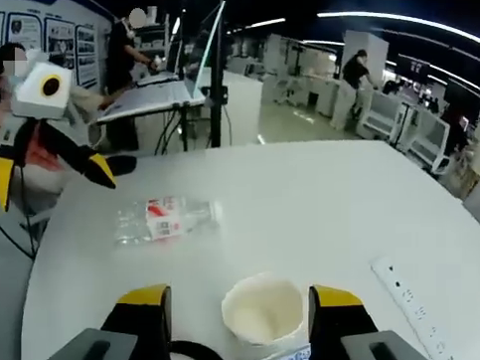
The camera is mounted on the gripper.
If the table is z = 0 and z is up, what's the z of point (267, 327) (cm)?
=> 0.0
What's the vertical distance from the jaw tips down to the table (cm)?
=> 13.1
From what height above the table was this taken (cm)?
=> 25.2
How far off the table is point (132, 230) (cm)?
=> 1.7
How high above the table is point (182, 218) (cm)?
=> 4.1
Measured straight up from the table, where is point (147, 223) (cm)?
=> 4.1
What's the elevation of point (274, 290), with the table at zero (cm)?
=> 6.8
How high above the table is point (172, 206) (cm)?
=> 5.4
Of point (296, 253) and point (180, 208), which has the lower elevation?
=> point (296, 253)
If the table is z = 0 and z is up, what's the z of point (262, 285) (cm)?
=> 7.0
